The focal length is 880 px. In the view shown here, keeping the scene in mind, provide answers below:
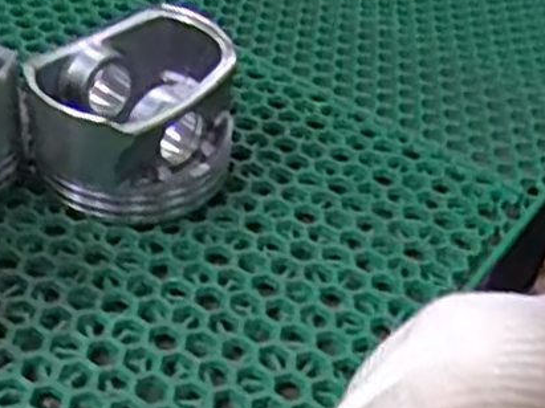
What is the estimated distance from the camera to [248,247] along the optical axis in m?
0.321

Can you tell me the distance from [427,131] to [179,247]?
0.138 metres

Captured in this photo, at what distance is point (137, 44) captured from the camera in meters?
0.351

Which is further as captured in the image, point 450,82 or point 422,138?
point 450,82

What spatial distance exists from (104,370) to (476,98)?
0.237m

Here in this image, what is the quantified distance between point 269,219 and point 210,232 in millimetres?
24

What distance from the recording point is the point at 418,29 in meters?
0.468

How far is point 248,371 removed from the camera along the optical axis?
27.7 centimetres

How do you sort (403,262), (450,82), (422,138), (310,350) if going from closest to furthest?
(310,350), (403,262), (422,138), (450,82)

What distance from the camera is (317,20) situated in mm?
459

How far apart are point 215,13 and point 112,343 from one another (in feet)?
0.770

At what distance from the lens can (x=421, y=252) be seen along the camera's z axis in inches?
12.98

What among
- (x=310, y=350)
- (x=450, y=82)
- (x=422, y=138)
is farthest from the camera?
(x=450, y=82)

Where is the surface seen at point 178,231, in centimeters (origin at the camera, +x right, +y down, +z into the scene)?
(-3.5, 1.0, 32.4)

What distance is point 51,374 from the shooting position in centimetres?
26.8

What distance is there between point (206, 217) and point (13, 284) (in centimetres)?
7.6

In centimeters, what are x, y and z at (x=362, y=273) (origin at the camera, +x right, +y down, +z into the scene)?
(3.2, 2.5, 31.6)

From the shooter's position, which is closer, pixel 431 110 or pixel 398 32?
pixel 431 110

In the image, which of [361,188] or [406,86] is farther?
[406,86]

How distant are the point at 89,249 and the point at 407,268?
0.115 meters

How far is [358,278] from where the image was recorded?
31.5 cm

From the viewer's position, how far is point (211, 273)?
12.11 inches

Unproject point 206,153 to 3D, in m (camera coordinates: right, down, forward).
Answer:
(-0.025, -0.019, 0.325)
